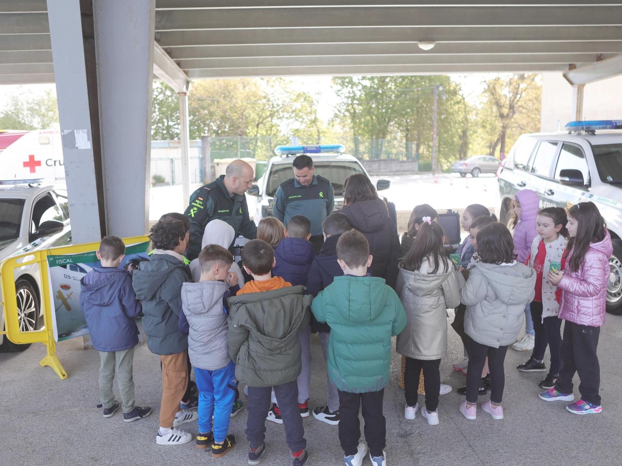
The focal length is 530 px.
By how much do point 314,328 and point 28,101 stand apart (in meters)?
53.1

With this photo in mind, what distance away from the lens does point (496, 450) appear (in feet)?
11.8

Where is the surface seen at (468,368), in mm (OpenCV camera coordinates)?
(1197, 1037, 4019)

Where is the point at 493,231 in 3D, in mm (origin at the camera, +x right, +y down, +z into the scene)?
(1296, -8, 3754)

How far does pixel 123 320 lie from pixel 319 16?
659cm

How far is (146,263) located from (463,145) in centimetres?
5205

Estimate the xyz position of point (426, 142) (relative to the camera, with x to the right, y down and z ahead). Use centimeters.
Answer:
(1039, -816, 4736)

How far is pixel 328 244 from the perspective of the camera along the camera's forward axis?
391 cm

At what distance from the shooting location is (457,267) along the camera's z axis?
435 centimetres

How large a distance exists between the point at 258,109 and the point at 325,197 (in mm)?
41307

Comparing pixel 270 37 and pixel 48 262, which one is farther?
pixel 270 37

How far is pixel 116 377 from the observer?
15.9 feet

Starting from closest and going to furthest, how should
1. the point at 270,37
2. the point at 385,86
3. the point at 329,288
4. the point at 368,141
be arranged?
1. the point at 329,288
2. the point at 270,37
3. the point at 368,141
4. the point at 385,86

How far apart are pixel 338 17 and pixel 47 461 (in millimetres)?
7608

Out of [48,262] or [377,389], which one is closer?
[377,389]

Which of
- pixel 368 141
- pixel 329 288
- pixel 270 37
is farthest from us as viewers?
pixel 368 141

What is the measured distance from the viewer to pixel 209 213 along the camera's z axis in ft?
16.4

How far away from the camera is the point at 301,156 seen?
562 cm

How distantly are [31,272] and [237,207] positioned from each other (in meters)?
2.43

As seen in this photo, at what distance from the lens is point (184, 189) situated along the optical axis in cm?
1356

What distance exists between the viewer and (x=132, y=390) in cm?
409

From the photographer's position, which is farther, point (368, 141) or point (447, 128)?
point (447, 128)

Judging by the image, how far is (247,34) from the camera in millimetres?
9829
